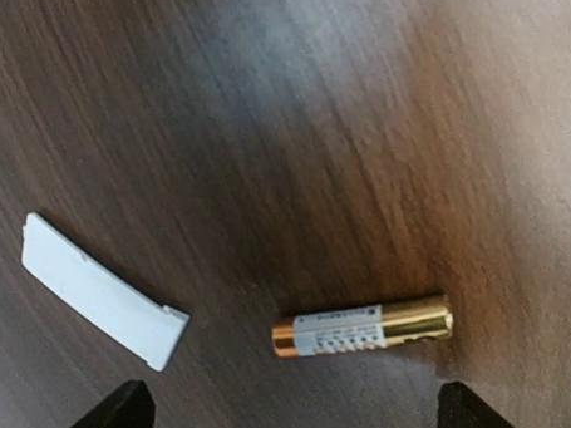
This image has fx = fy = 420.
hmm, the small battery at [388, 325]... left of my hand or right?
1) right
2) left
1
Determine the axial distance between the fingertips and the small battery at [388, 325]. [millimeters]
8 mm
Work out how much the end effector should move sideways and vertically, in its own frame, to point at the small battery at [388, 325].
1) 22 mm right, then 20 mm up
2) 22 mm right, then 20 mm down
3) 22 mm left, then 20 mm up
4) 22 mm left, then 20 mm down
1
